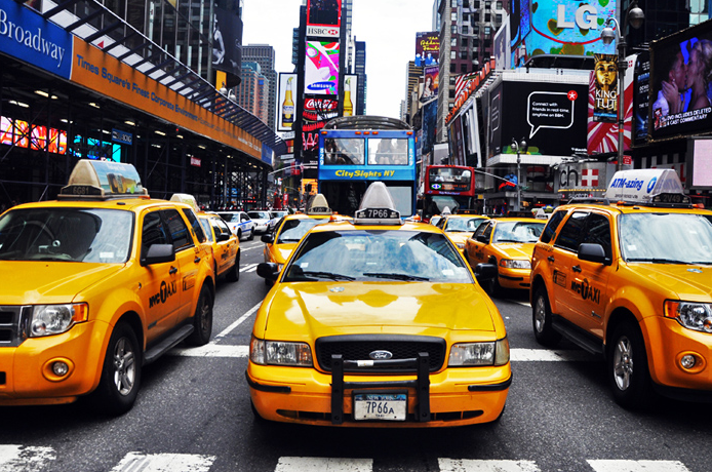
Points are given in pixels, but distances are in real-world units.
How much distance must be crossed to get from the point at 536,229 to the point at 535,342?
208 inches

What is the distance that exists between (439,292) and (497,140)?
70.0 m

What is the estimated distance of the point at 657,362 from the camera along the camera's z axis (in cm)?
466

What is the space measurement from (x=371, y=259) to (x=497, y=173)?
7244cm

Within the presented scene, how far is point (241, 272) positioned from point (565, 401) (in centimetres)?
1184

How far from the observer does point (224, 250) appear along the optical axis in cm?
1252

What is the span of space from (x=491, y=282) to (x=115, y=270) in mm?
8408

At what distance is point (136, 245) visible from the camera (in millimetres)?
5478

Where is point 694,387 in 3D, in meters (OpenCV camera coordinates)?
(2.59, 1.16, 4.52)

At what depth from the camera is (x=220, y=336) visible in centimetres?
800

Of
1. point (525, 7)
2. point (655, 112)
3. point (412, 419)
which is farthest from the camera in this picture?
point (525, 7)

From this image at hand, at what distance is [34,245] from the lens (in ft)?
17.6

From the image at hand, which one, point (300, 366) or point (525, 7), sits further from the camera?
point (525, 7)

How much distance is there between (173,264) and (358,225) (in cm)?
206

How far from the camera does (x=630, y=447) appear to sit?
433 cm

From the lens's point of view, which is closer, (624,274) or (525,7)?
(624,274)

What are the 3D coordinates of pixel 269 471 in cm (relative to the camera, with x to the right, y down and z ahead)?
(-56, 151, 381)

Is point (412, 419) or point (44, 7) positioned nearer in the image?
point (412, 419)

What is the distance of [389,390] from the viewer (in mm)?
3691

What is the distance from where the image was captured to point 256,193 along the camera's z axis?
6395cm

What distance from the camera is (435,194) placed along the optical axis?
2832 centimetres

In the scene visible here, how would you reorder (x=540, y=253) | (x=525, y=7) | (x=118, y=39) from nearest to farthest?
(x=540, y=253)
(x=118, y=39)
(x=525, y=7)

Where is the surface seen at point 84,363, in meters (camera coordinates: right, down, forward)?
(-1.96, 0.92, 4.27)
